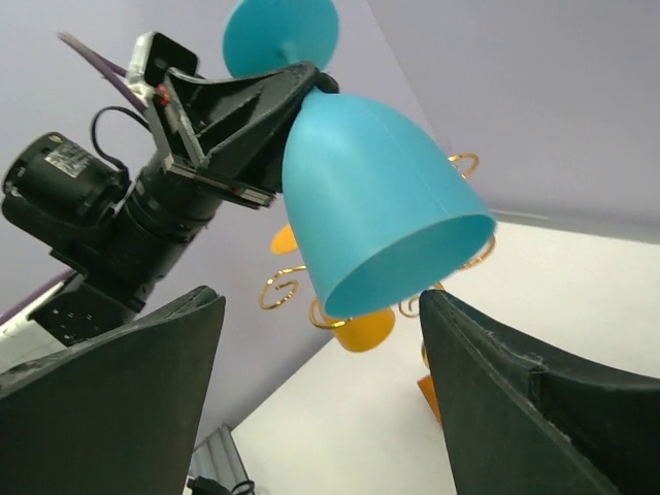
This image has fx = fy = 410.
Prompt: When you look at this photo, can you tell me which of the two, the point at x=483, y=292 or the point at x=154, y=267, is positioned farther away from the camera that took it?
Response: The point at x=483, y=292 is the farther one.

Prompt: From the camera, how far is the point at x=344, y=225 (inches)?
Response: Somewhere near 5.8 inches.

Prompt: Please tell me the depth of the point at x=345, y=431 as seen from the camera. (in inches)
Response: It's about 25.3 inches away.

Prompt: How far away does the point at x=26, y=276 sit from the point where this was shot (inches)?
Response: Maybe 24.3 inches.

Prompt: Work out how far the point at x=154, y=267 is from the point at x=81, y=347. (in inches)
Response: approx 9.4 inches

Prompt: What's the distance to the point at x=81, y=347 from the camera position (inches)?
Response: That's 3.3 inches.

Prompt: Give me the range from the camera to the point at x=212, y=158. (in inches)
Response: Close to 8.8 inches.

